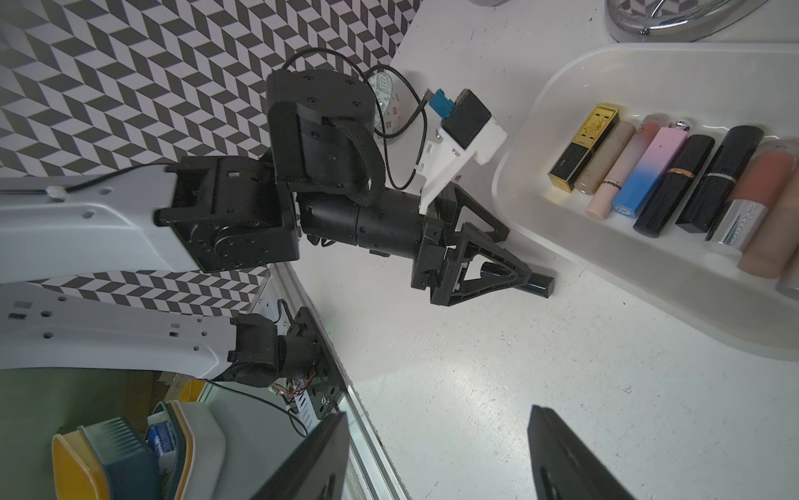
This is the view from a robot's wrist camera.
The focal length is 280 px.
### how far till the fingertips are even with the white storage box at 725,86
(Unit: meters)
0.173

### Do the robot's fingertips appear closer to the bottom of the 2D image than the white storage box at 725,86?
yes

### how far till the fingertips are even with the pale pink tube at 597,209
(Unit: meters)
0.188

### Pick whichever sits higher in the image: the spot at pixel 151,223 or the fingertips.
the spot at pixel 151,223

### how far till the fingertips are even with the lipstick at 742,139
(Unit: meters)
0.163

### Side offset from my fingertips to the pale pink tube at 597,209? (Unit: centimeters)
15.8 to the right

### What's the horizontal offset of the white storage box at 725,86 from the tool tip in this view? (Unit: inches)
8.6 to the right

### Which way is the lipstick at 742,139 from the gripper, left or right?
right

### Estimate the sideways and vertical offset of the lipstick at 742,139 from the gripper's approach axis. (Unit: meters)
0.236 to the right, 0.073 up

